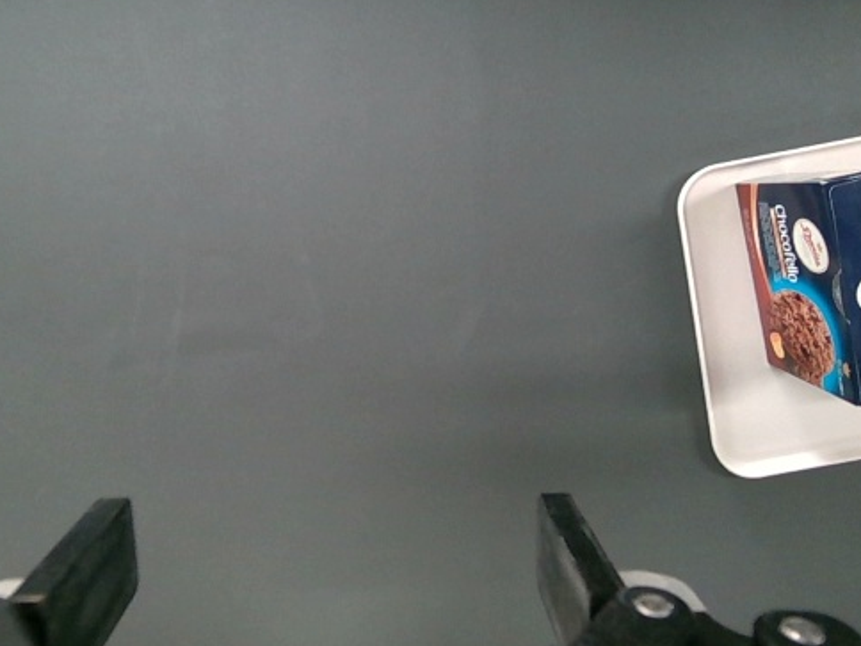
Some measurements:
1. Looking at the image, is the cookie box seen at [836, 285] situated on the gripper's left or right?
right
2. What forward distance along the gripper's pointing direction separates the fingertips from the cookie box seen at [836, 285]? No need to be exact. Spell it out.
twenty-nine centimetres
